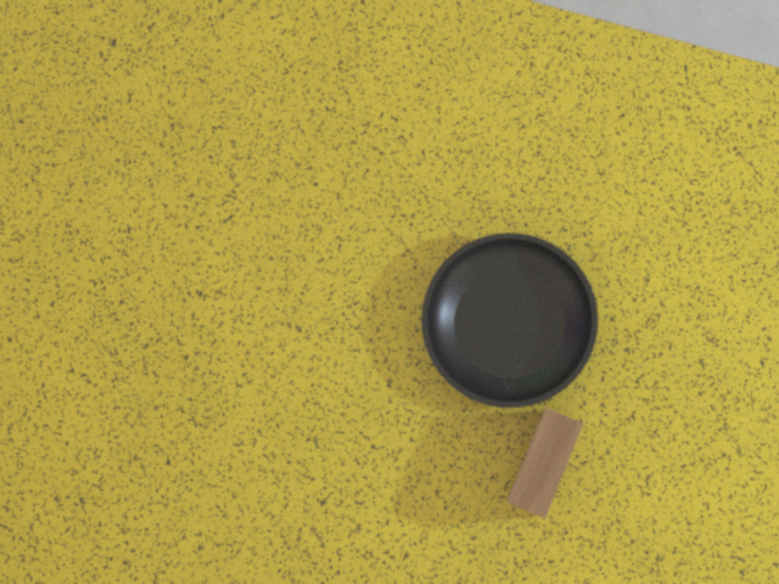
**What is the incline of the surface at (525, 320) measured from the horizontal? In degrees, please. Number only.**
0

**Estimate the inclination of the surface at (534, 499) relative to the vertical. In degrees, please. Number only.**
90

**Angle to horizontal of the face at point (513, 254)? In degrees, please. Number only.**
36

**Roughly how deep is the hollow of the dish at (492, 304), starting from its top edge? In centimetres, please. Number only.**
2.3

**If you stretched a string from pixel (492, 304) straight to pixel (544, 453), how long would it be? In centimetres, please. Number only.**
13.5

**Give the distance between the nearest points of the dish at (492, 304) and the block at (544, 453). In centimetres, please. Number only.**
0.6

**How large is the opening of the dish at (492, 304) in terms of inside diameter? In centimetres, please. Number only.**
13.1

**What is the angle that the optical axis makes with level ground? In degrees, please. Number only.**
79

